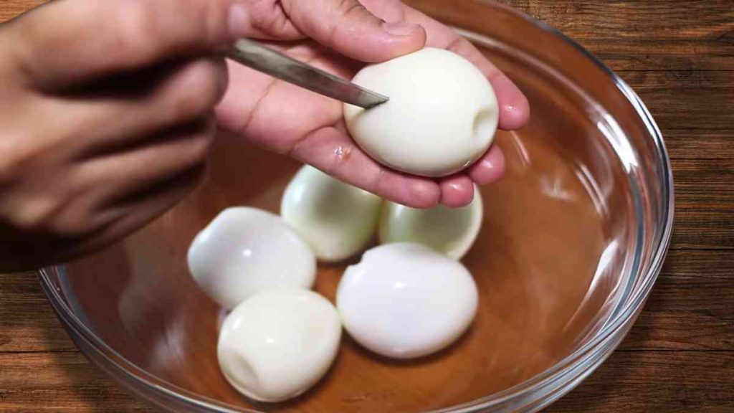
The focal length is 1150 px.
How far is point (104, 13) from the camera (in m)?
0.262
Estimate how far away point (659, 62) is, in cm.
54.0
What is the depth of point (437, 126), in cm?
39.4
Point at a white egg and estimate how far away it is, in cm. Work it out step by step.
Pixel: (425, 114)
Edges: (344, 115), (497, 111)
Size in pixels = √((497 - 344)² + (115 - 111)²) = 153 px
Physical size ≈ 5.3 cm
Depth = focal length · physical size / size in pixels = 1150 · 5.3 / 153 = 39.8 cm
